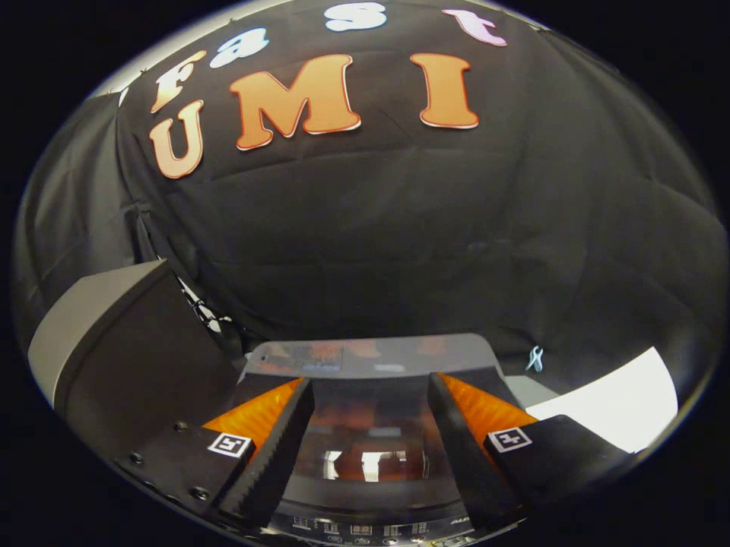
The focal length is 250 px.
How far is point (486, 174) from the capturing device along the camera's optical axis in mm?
597

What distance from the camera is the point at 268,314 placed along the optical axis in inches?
39.86

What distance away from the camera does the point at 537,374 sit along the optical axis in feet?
3.246

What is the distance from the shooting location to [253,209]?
2.358 ft

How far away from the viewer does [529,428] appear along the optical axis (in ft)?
0.201

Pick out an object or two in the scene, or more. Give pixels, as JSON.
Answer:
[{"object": "washing machine lid", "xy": [370, 456]}]

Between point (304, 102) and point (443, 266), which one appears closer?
point (304, 102)

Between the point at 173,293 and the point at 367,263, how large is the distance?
620 millimetres

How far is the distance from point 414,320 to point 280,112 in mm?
960

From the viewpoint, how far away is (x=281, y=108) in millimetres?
516

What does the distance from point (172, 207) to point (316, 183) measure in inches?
25.42

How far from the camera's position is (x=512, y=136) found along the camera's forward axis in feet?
1.671

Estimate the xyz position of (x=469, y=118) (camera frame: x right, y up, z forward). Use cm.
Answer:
(29.1, 50.5, 50.5)

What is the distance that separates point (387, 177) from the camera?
642 mm

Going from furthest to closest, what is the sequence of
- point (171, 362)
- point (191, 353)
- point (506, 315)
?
point (506, 315) > point (191, 353) > point (171, 362)

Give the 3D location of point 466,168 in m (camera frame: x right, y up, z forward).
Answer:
(0.288, 0.348, 0.597)

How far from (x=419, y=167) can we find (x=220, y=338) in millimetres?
1269

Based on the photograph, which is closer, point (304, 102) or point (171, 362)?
point (171, 362)
